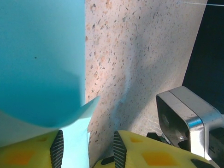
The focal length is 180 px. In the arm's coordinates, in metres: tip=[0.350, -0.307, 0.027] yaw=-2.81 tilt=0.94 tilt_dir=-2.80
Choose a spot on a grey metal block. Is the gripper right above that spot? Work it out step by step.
Grey metal block: at (187, 119)
Going straight down, the gripper lands at: (71, 128)
Offset right in the image ≈ 0.055 m
Offset up in the image ≈ -0.006 m, after correcting for the viewing angle (in raw pixels, the point is above the landing spot)
Image right, in the arm's axes = (cos(yaw), sin(yaw)) = (cos(-2.81), sin(-2.81)) = (-0.946, -0.326)
Image up, in the arm's axes = (-sin(yaw), cos(yaw)) = (0.326, -0.946)
Move = offset right * image right + offset up * image up = 0.055 * (-0.946, -0.326) + (-0.006) * (0.326, -0.946) = (-0.054, -0.012) m
Goal = tip + move = (0.350, -0.307) + (-0.054, -0.012) = (0.296, -0.319) m
Distance to move = sqrt((-0.054)^2 + (-0.012)^2) = 0.055 m
Lined up (within 0.02 m)? 0.055 >= 0.02, so no
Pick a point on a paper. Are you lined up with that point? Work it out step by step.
Paper: at (12, 31)
Going straight down, the gripper lands at: (71, 128)
Offset right in the image ≈ -0.020 m
Offset up in the image ≈ 0.058 m
Image right, in the arm's axes = (cos(yaw), sin(yaw)) = (cos(-2.81), sin(-2.81)) = (-0.946, -0.326)
Image up, in the arm's axes = (-sin(yaw), cos(yaw)) = (0.326, -0.946)
Move = offset right * image right + offset up * image up = -0.020 * (-0.946, -0.326) + 0.058 * (0.326, -0.946) = (0.038, -0.048) m
Goal = tip + move = (0.350, -0.307) + (0.038, -0.048) = (0.388, -0.355) m
Distance to move = sqrt(0.038^2 + (-0.048)^2) = 0.061 m
Lined up (within 0.02 m)? 0.061 >= 0.02, so no
